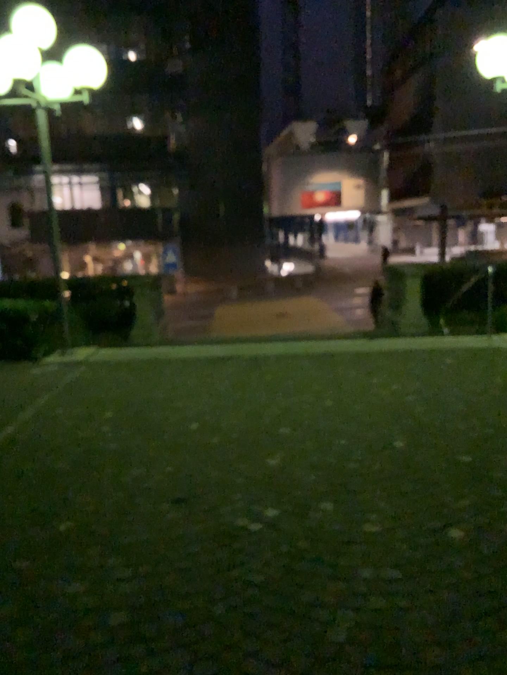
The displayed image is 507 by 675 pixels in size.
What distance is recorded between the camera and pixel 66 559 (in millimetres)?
2783

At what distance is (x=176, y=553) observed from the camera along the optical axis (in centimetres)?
278

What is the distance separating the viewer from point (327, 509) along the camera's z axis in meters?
3.18

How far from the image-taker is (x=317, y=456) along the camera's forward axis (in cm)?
394

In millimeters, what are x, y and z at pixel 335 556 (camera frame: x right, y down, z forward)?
(393, 1072, 2713)

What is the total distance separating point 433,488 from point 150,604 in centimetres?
180

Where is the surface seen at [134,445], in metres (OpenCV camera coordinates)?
(-0.87, 0.86, 4.25)

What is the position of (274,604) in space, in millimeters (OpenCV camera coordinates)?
(92, 1139, 2381)

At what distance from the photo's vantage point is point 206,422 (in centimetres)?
475

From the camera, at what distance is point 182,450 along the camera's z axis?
13.5 ft

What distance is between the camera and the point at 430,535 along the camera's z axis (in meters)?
2.88

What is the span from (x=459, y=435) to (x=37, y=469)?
3.00 meters

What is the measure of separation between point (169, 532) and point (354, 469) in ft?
4.30

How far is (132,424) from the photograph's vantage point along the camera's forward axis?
472 centimetres

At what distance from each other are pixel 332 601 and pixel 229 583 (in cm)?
46

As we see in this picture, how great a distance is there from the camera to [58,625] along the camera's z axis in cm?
232
